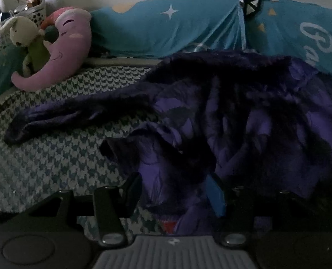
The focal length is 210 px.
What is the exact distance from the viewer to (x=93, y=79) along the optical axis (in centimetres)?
52.4

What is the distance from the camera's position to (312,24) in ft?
1.009

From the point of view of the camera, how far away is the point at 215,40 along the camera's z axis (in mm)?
438

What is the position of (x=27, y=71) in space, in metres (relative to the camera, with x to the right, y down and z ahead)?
(-0.487, -0.214, 0.590)

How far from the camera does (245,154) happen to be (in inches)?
8.85

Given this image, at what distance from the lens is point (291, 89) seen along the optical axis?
1.023 feet

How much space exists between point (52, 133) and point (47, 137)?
0.50 inches

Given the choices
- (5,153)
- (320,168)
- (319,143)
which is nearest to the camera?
(320,168)

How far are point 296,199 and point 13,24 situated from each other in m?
0.772

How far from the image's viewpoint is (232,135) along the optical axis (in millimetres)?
250

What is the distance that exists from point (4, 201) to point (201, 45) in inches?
20.50

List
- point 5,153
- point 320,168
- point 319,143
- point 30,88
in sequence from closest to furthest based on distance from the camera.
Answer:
point 320,168
point 319,143
point 5,153
point 30,88

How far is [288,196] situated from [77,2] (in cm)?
93.9

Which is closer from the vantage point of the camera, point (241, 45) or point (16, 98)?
point (241, 45)

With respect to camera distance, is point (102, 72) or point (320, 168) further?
point (102, 72)

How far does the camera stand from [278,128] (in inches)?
9.63

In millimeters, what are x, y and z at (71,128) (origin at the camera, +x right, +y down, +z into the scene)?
(-184, -11, 377)

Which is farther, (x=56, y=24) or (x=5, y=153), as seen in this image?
(x=56, y=24)

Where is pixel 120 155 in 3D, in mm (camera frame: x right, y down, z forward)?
(-59, 28, 271)

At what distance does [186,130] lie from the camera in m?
0.266

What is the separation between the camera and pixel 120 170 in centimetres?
26.8

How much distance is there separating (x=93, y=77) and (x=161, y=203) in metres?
0.432

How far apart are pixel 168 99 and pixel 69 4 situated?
770mm
